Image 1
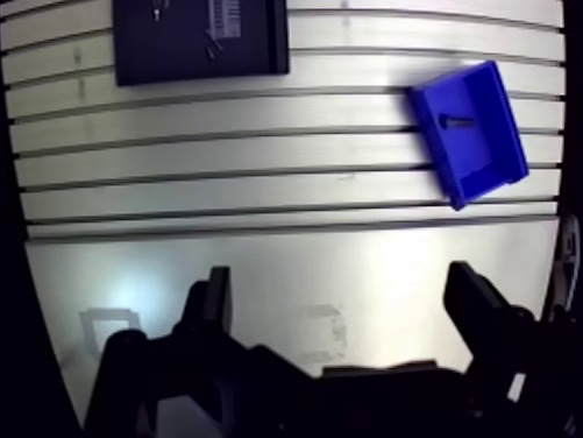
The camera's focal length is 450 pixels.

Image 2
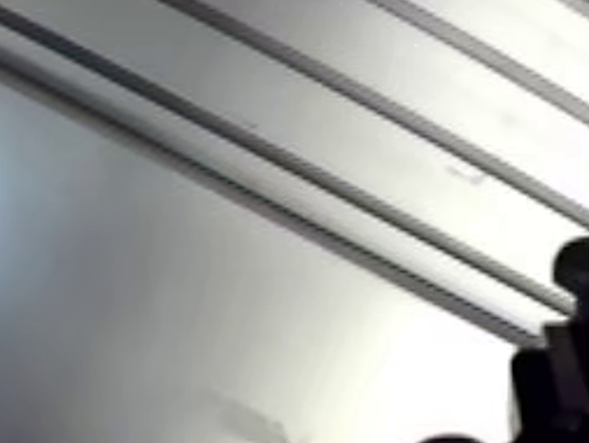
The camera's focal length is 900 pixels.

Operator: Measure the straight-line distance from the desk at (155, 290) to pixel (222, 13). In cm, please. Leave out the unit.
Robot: 15.5
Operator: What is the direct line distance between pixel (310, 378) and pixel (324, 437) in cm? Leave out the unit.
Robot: 3.8
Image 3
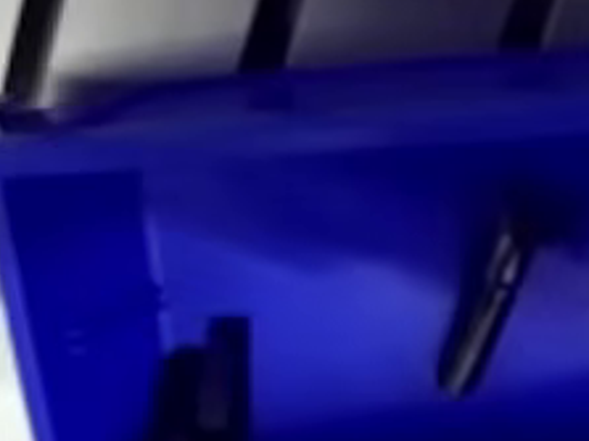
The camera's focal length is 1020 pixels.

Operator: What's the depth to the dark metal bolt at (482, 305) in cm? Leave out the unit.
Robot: 21.2
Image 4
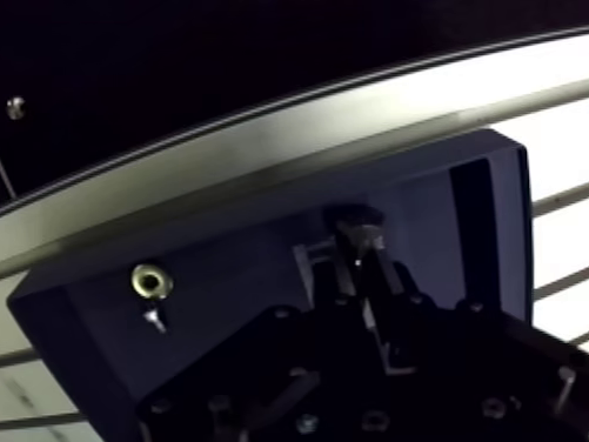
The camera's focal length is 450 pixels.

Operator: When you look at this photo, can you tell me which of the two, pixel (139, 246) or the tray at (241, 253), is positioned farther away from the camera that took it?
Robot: tray at (241, 253)
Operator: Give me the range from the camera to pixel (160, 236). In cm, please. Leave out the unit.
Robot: 16.1
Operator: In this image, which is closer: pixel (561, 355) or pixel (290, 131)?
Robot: pixel (561, 355)
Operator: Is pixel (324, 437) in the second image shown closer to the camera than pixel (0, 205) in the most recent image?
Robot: No.
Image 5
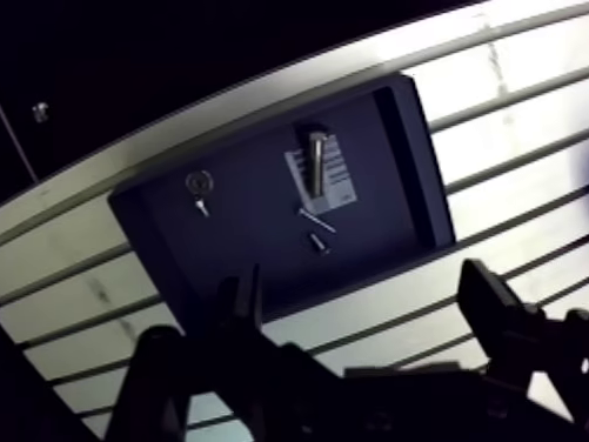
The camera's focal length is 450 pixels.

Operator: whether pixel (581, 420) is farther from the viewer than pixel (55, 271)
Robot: No.
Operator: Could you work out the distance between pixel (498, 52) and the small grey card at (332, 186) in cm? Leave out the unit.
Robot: 15.5
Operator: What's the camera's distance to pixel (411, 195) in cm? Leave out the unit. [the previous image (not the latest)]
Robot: 17.4
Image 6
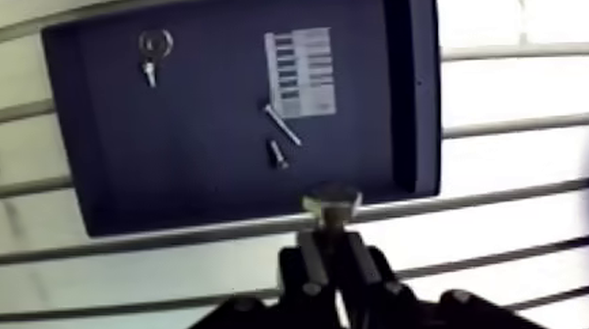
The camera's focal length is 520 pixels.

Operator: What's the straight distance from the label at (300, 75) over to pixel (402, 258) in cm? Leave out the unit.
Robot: 14.6
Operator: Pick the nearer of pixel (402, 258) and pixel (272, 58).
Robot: pixel (272, 58)
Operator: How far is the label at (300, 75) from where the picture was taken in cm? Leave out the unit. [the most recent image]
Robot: 29.2
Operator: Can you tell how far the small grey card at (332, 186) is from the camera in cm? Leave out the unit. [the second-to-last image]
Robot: 30.8
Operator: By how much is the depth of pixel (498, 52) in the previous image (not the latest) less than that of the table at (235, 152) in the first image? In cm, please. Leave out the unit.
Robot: 27.6
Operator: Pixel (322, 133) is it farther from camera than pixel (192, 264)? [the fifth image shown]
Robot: No.
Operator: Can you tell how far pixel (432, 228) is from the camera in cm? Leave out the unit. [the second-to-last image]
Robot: 30.3
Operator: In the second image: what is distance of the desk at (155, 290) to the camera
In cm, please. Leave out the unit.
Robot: 49.3
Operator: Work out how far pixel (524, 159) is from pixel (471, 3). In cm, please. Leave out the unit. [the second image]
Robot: 8.9
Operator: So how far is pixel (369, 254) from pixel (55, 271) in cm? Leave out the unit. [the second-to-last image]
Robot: 25.0
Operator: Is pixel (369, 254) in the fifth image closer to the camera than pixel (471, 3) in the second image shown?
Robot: Yes.
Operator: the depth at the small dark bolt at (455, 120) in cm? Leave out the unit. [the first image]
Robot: 54.5
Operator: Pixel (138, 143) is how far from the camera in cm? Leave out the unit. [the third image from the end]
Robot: 16.8
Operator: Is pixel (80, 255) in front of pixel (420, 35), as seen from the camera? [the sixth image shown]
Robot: No.
